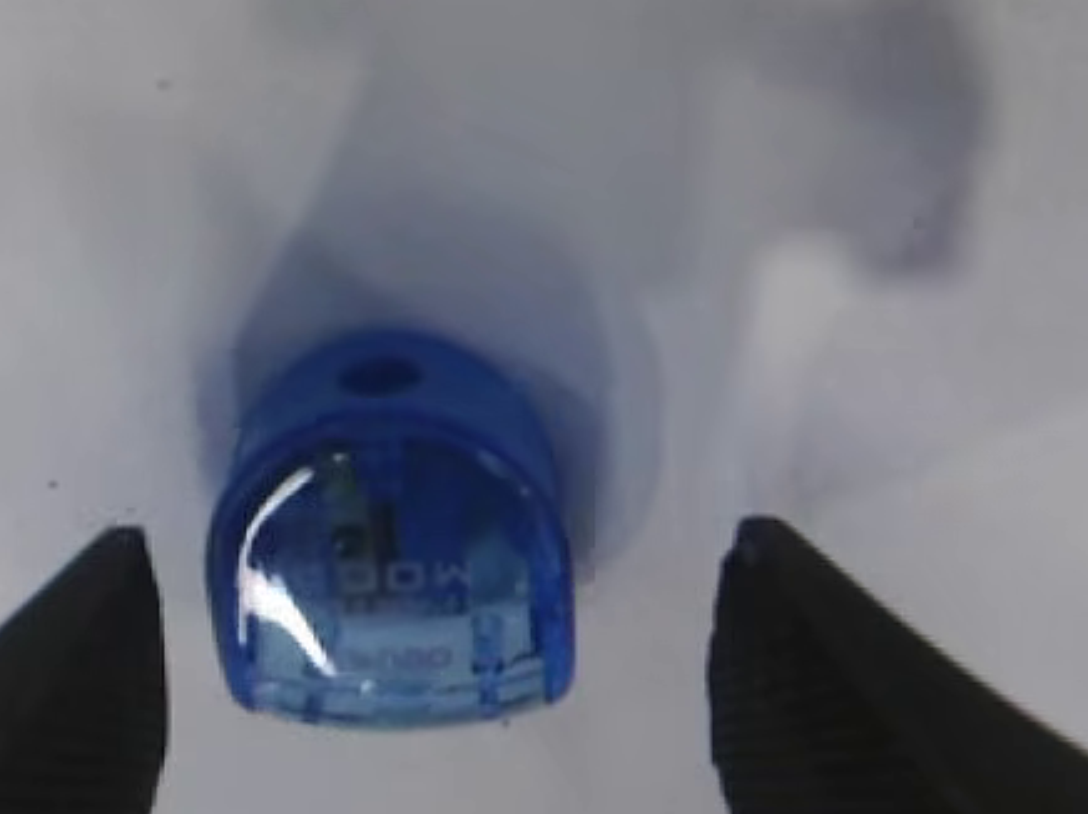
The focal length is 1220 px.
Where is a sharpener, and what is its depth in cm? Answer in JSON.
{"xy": [392, 563], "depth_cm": 11.7}
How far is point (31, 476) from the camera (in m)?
0.14
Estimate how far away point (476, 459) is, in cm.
11.6
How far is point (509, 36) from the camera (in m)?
0.12
